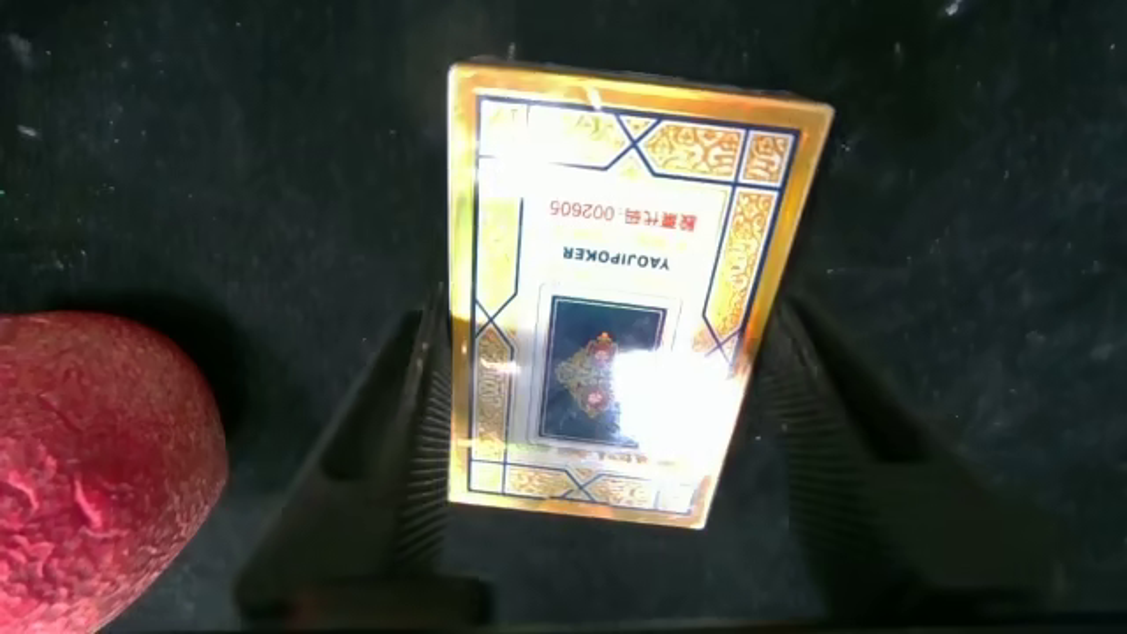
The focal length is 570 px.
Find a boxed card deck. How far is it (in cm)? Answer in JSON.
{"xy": [608, 291], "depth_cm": 10.7}
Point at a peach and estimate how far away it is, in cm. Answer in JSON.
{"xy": [97, 467], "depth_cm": 10.1}
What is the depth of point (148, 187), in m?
0.12
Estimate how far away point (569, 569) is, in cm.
16.9
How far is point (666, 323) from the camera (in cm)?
11.0
